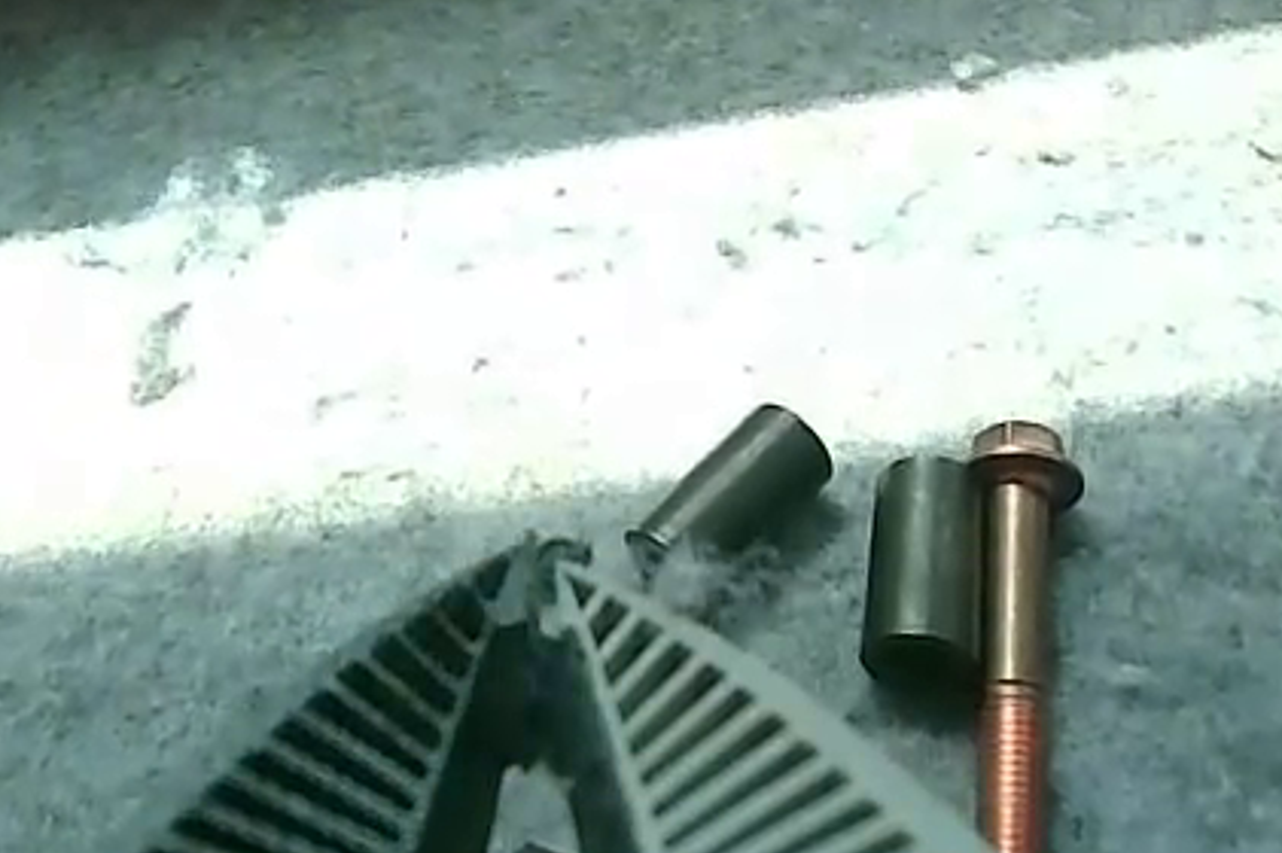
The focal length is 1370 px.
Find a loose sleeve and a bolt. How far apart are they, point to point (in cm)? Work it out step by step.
Loose sleeve: at (735, 482), depth: about 22.6 cm
Bolt: at (1015, 641), depth: about 20.8 cm
Offset in the image plane: about 4.6 cm
Depth offset = 22.6 - 20.8 = 1.8 cm
Distance = sqrt(offset in the image plane^2 + depth offset^2) = sqrt(4.6^2 + 1.8^2) = 4.9 cm
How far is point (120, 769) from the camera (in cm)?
22.1
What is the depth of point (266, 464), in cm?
26.0
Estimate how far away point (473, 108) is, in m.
0.327
